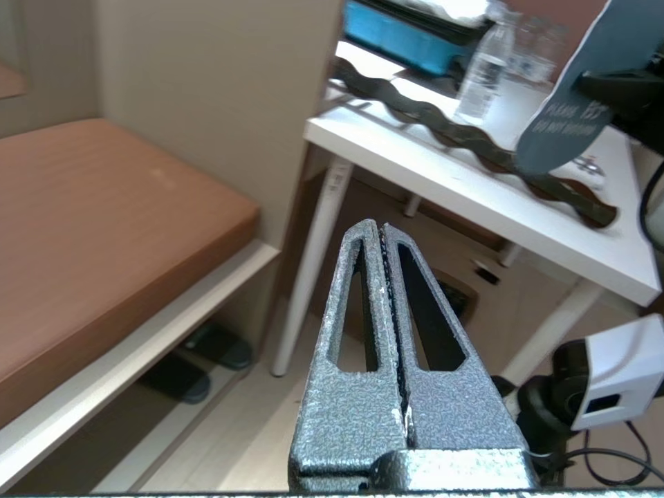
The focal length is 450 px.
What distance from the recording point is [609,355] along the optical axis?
0.490 meters

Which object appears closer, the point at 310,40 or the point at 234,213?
the point at 310,40

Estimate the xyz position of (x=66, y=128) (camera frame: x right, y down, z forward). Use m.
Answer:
(-0.516, -0.233, 0.879)

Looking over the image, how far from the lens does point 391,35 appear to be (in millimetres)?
1068

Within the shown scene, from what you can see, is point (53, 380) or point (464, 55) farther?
point (464, 55)

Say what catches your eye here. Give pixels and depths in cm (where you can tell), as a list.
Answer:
- blue case (405, 31): 105.1 cm
- bottle (478, 68): 82.1 cm
- sign (602, 46)

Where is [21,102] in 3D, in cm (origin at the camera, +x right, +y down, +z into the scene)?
(-55.4, -26.1, 80.9)

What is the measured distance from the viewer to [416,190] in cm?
71.2

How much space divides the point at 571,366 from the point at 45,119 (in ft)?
3.192

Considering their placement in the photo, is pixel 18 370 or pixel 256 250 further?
pixel 256 250

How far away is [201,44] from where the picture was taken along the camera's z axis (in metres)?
0.781

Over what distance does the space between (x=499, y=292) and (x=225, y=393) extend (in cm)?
112.8

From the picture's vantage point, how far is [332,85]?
2.740 feet

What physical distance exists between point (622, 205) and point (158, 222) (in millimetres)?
829

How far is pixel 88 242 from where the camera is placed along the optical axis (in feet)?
2.164

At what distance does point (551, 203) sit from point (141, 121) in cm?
80.1

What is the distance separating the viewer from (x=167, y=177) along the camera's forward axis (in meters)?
0.850

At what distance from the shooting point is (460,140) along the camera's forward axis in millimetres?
752
